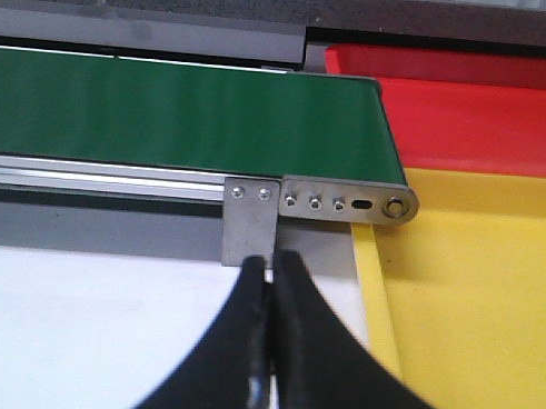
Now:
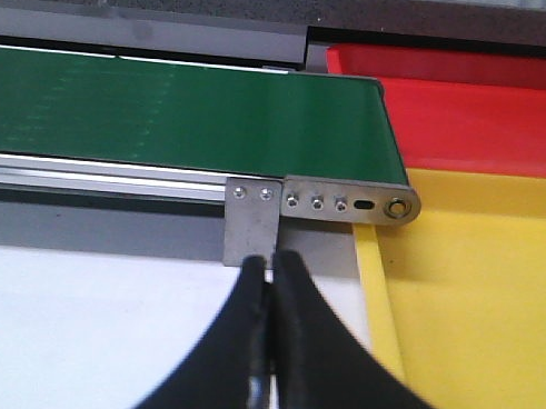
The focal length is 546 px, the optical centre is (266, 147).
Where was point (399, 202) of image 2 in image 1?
[397, 202]
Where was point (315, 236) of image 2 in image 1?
[313, 236]
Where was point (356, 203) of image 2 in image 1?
[354, 203]
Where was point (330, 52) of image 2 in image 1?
[329, 52]
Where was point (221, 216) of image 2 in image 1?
[219, 216]
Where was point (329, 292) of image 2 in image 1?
[329, 292]
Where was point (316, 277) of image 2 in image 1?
[315, 277]
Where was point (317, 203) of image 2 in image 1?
[315, 203]
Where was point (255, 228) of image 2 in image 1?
[253, 228]
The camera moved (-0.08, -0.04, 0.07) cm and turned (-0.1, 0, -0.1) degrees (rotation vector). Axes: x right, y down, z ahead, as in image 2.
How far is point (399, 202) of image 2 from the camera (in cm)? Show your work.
Match in image 1: (397, 202)
Lens distortion: small
Corrected for the turn = (397, 202) rotated by (0.1, 0, 0.1) degrees = (397, 201)
Disparity in x = 397 - 399 = -2 px, too small to triangulate
Depth ~ 32.0 cm
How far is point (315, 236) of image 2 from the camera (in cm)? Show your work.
Match in image 1: (313, 236)
Lens distortion: small
Corrected for the turn = (313, 236) rotated by (0.1, 0, 0.1) degrees = (313, 235)
Disparity in x = 313 - 315 = -2 px, too small to triangulate
Depth ~ 38.2 cm
